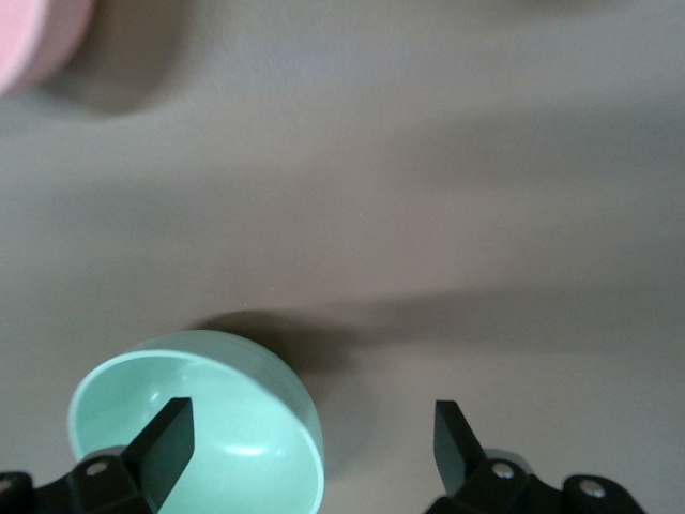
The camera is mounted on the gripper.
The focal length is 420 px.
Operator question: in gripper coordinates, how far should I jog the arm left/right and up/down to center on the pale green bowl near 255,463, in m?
Left by 0.045 meters; down by 0.081 meters
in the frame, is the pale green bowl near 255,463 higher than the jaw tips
No
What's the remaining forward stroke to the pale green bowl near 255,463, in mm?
89 millimeters
